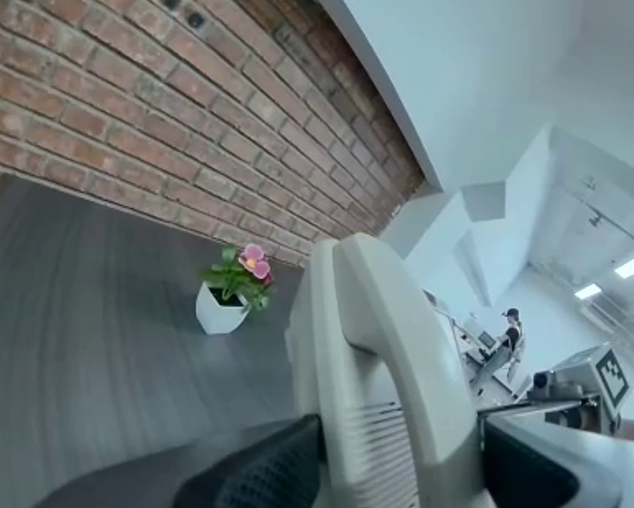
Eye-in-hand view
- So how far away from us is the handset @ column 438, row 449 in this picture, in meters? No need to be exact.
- 0.07 m
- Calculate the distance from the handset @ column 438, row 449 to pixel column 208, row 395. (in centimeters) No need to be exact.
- 33 cm
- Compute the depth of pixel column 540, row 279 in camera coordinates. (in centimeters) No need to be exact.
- 359 cm
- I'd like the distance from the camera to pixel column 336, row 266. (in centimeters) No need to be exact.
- 12 cm
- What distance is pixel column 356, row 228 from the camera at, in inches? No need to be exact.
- 44 in
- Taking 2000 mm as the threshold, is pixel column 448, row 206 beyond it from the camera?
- nope
